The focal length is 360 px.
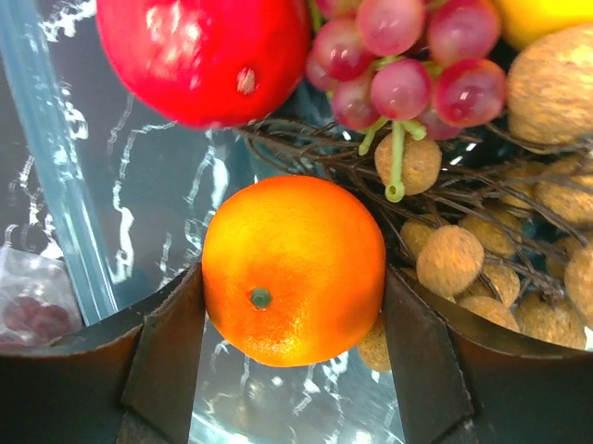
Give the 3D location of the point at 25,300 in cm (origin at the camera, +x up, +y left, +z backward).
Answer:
(-5.6, 20.6, -26.9)

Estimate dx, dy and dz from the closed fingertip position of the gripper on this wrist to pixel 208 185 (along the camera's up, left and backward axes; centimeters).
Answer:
(4.2, 4.9, -5.1)

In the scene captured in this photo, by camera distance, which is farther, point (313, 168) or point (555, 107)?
point (313, 168)

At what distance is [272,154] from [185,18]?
8.4 centimetres

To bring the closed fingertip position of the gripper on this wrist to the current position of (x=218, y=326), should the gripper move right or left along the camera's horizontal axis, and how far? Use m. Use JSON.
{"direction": "left", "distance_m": 0.028}

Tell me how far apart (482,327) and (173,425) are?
0.085 m

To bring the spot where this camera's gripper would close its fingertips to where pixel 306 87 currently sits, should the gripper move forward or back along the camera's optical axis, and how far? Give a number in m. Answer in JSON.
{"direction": "forward", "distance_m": 0.022}

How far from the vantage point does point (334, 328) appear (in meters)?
0.121

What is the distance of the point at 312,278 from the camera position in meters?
0.116

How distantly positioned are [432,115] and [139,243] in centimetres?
18.5

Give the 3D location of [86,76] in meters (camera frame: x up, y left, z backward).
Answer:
(0.087, 0.124, -0.208)

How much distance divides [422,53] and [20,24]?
238 millimetres

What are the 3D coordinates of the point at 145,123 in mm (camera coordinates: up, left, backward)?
(58, 87, -203)

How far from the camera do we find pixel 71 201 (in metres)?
0.233

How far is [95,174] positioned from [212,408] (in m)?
0.168

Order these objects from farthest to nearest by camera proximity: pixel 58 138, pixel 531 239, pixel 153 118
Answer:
pixel 58 138, pixel 153 118, pixel 531 239

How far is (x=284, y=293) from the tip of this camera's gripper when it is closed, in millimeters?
33

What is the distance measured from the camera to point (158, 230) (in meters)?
0.217

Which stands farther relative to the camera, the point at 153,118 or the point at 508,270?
the point at 153,118

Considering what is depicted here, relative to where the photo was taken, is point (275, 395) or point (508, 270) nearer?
point (508, 270)

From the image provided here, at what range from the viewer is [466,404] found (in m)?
0.071

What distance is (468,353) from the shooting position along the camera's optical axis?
71 mm

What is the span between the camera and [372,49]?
109 millimetres

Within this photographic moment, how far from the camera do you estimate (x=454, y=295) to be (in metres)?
0.118

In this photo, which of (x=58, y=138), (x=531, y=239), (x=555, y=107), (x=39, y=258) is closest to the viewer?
(x=555, y=107)

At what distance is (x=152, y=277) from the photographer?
22.7 centimetres

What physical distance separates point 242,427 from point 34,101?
245 millimetres
